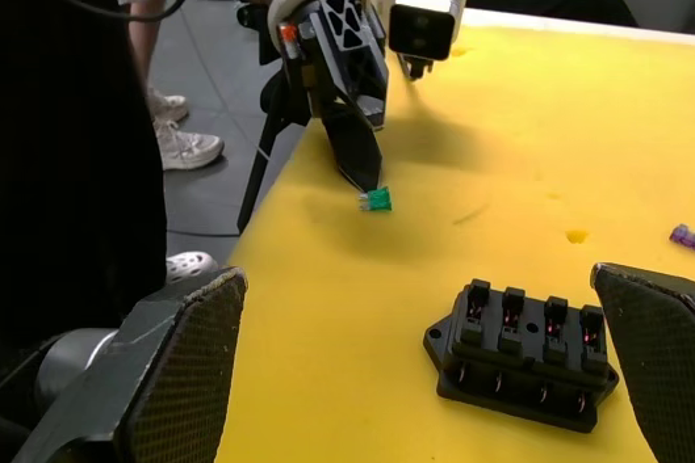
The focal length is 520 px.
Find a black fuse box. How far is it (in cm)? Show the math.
Location: (514, 354)
Endpoints: (507, 413), (536, 300)
Size in the image = √((536 − 507)² + (413 − 300)²) = 117 px
Physical size ≈ 4.9 cm
Distance = focal length × physical size ÷ size in the image = 520 × 4.9 ÷ 117 = 21.8 cm
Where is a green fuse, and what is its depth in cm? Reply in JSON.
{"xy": [373, 201], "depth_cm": 30.5}
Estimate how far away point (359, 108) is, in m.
0.27
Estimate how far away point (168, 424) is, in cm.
6.6
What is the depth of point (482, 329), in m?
0.20
